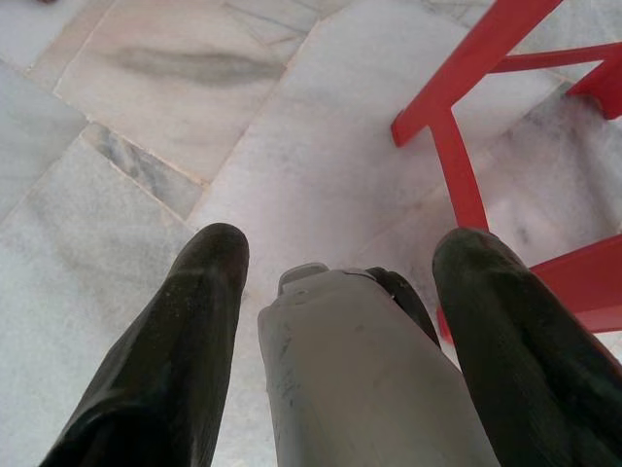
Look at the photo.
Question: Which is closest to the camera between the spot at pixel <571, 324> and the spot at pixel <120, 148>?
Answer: Between the spot at pixel <571, 324> and the spot at pixel <120, 148>, the one more in the foreground is the spot at pixel <571, 324>.

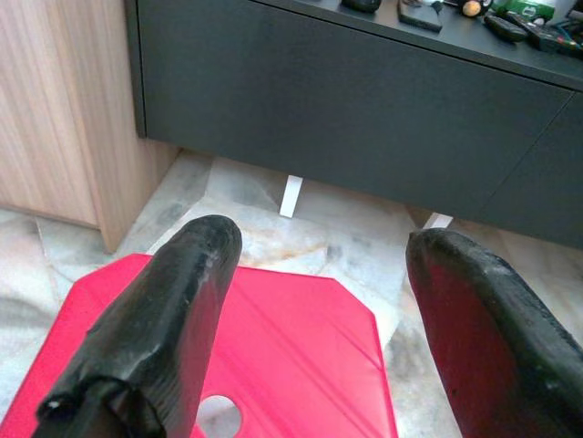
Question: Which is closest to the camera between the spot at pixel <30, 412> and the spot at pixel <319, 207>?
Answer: Between the spot at pixel <30, 412> and the spot at pixel <319, 207>, the one more in the foreground is the spot at pixel <30, 412>.

